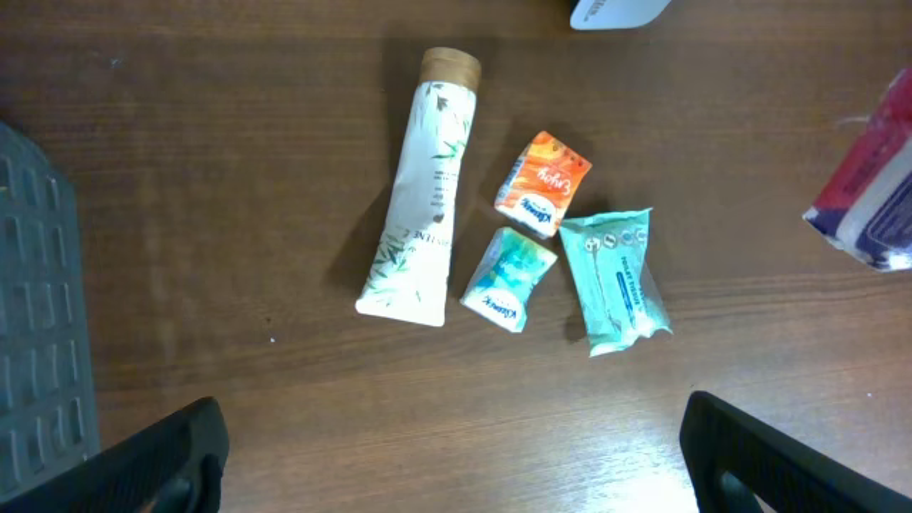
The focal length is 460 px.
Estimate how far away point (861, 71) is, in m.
0.498
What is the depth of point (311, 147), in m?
0.372
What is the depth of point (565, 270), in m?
0.413
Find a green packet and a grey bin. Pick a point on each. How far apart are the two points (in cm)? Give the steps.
Green packet: pixel (606, 237), depth ≈ 38.6 cm
Grey bin: pixel (49, 418), depth ≈ 26.3 cm
Offset across the image ≈ 37.4 cm
Depth offset = 38.6 - 26.3 = 12.3 cm
Distance = sqrt(offset across the image^2 + depth offset^2) = sqrt(37.4^2 + 12.3^2) = 39.4 cm
